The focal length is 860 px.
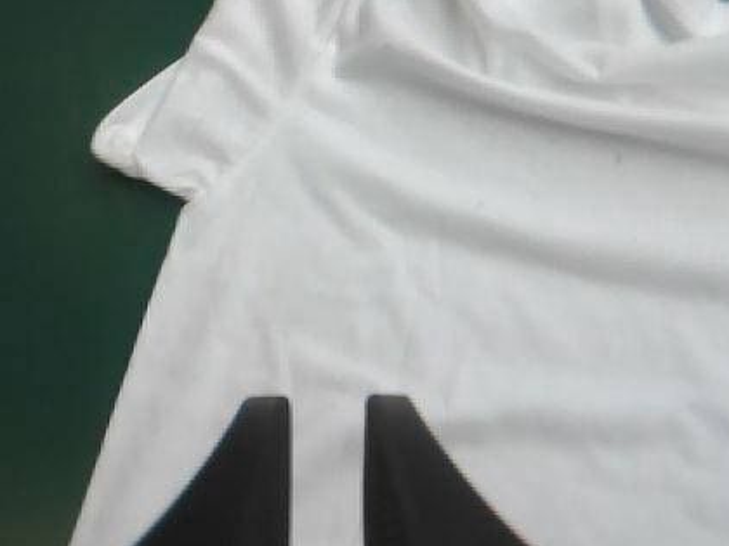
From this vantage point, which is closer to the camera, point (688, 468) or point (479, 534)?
point (479, 534)

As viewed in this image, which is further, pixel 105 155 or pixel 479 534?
pixel 105 155

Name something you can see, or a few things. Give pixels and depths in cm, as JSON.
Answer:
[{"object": "T-shirt", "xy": [556, 205], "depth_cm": 43.4}]

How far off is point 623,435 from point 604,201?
0.374 feet

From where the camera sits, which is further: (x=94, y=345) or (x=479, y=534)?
(x=94, y=345)

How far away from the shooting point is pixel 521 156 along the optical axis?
1.447 feet

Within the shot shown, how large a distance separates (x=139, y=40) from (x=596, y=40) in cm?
24.7

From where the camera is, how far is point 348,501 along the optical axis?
399 millimetres

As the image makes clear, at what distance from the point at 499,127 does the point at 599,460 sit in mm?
170

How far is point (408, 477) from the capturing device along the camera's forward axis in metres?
0.094

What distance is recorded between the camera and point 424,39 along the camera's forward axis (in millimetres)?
451

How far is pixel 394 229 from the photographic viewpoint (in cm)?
43.5

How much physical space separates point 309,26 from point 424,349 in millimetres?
183

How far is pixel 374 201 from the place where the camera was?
17.22 inches

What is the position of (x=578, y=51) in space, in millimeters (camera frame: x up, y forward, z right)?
(115, 444, 110)

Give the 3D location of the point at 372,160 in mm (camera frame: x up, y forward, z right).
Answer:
(58, 441, 4)

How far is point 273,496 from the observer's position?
93mm

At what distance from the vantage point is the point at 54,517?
1.305 ft
